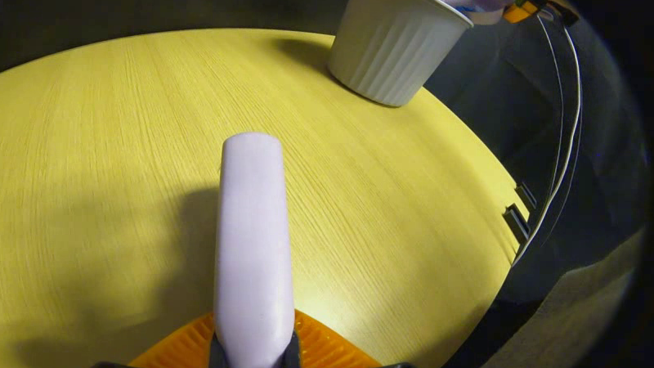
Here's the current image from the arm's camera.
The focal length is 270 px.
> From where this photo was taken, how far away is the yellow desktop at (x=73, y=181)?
~14.9 cm.
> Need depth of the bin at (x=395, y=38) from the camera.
~32.6 cm.
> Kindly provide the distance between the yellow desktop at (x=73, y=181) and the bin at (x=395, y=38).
~44.7 cm.
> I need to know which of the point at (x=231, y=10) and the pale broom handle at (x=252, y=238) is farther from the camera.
The point at (x=231, y=10).
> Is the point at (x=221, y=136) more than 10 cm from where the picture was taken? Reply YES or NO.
YES.
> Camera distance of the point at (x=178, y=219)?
~18.4 cm.
